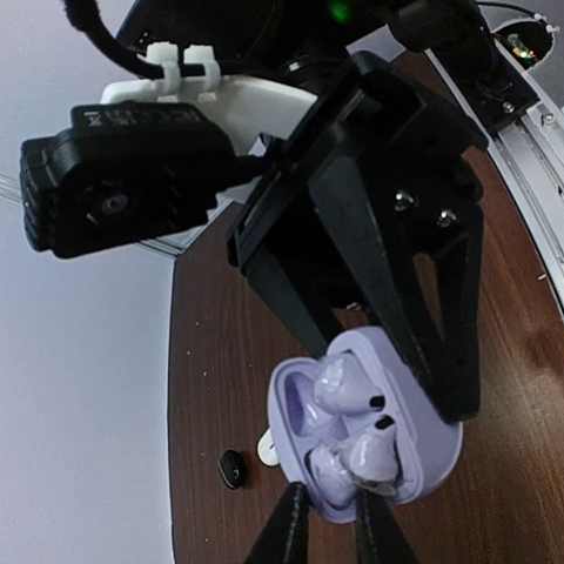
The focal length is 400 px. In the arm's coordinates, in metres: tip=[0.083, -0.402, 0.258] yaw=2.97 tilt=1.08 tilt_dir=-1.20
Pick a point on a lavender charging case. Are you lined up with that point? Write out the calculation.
Lavender charging case: pixel (429, 443)
Going straight down, the gripper lands at: (332, 499)
Gap right in the picture ≈ 0.023 m
Gap up in the picture ≈ 0.014 m
Picture right, in the arm's axes = (cos(yaw), sin(yaw)) = (cos(2.97), sin(2.97)) = (-0.985, 0.171)
Picture up, in the arm's axes = (-sin(yaw), cos(yaw)) = (-0.171, -0.985)
Move = gap right * picture right + gap up * picture up = 0.023 * (-0.985, 0.171) + 0.014 * (-0.171, -0.985) = (-0.025, -0.010) m
Target = tip + move = (0.083, -0.402) + (-0.025, -0.010) = (0.058, -0.412) m
Distance to move = sqrt((-0.025)^2 + (-0.010)^2) = 0.027 m
Lined up (within 0.02 m)? 0.027 >= 0.02, so no
